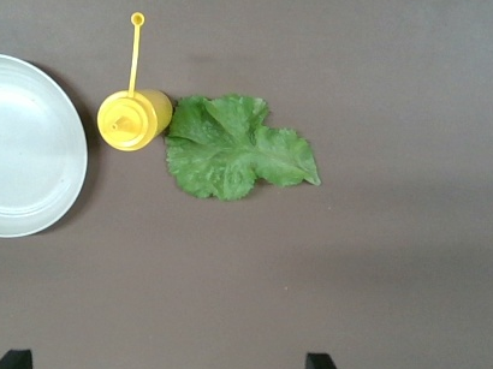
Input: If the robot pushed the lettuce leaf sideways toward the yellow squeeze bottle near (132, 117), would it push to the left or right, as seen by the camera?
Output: left
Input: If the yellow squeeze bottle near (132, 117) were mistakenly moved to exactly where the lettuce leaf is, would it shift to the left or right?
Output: right
